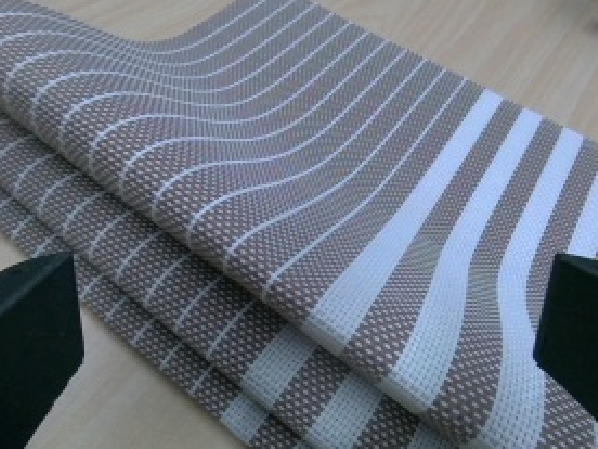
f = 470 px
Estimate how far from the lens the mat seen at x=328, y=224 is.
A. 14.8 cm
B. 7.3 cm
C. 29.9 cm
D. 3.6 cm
A. 14.8 cm
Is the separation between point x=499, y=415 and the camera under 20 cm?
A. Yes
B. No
A. Yes
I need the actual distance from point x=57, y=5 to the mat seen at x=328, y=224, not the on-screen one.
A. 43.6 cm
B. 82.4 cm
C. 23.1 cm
C. 23.1 cm
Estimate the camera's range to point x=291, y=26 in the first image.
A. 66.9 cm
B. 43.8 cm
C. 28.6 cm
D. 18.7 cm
C. 28.6 cm
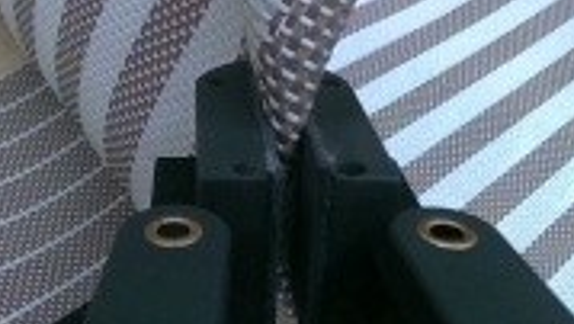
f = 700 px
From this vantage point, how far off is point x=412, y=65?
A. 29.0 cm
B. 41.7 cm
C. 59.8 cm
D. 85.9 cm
A. 29.0 cm
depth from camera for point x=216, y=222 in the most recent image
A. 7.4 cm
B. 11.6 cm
A. 7.4 cm
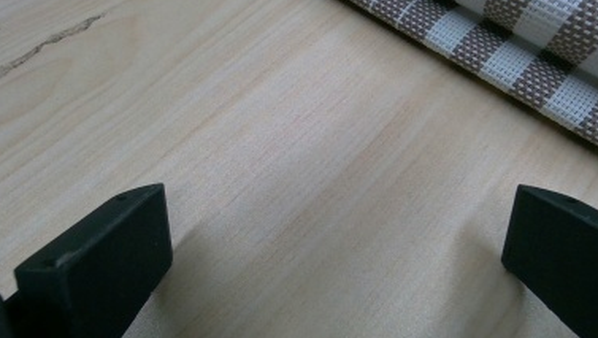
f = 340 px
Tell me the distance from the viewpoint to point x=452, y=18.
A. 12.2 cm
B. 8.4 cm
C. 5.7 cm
A. 12.2 cm
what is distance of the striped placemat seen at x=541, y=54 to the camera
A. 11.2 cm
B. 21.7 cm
A. 11.2 cm
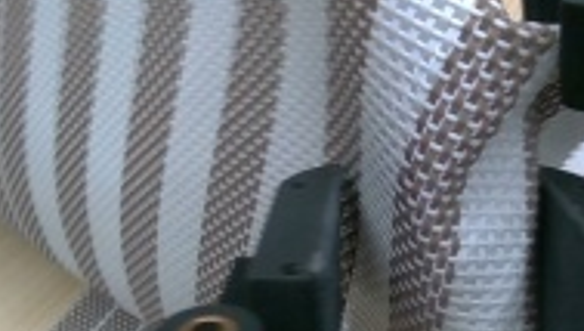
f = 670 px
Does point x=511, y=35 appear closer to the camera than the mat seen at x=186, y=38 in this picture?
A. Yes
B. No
A. Yes
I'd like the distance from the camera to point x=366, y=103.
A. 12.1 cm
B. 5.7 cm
A. 12.1 cm
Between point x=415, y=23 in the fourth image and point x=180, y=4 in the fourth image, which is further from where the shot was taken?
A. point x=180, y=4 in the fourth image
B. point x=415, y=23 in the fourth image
A. point x=180, y=4 in the fourth image
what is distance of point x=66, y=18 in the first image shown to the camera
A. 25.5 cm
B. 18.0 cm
B. 18.0 cm
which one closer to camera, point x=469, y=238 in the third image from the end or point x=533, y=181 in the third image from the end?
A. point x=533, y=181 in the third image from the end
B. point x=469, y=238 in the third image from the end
B. point x=469, y=238 in the third image from the end
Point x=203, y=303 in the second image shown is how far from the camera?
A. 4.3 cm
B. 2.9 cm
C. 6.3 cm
C. 6.3 cm
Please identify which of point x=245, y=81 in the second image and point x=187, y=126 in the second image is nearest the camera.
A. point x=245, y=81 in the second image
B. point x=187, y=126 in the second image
A. point x=245, y=81 in the second image
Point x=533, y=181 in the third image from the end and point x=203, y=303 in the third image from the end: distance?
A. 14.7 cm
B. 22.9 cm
B. 22.9 cm
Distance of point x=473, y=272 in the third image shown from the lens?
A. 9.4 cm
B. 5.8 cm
A. 9.4 cm
